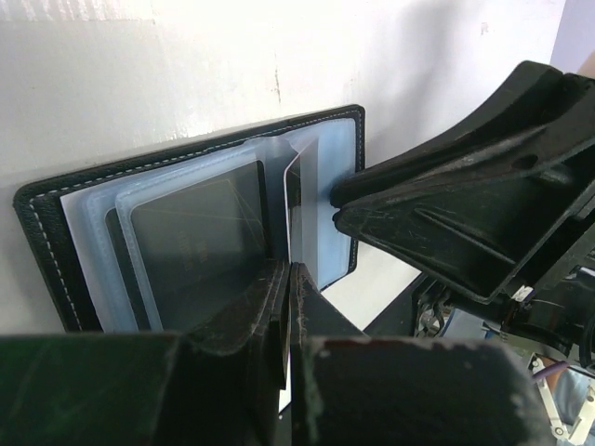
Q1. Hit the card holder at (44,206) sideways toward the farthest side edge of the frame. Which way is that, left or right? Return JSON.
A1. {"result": "right"}

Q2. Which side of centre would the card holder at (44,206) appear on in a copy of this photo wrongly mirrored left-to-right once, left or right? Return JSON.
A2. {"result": "right"}

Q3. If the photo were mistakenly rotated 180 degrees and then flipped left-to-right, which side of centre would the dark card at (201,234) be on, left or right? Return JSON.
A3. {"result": "left"}

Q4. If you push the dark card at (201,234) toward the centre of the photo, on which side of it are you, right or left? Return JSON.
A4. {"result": "left"}

